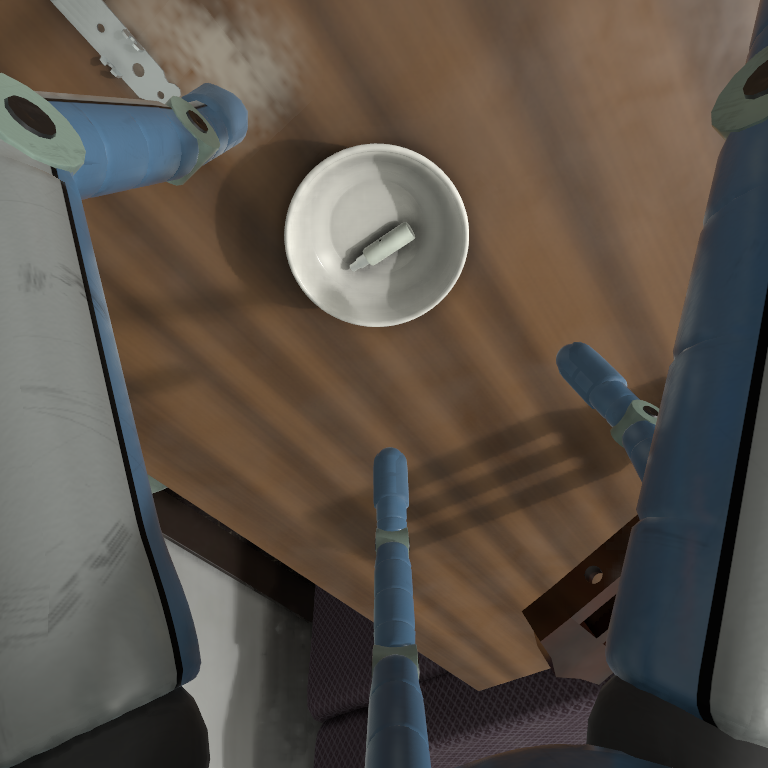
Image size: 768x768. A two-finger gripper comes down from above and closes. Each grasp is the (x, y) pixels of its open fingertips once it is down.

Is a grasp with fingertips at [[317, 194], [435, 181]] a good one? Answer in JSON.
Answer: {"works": false, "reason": "too_narrow"}

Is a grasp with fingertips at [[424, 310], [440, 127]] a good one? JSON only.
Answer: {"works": true}

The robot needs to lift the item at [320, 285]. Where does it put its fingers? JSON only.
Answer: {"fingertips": [[287, 176], [474, 208]]}

